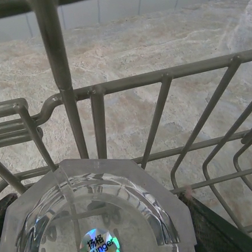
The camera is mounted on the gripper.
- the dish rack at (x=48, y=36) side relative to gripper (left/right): left
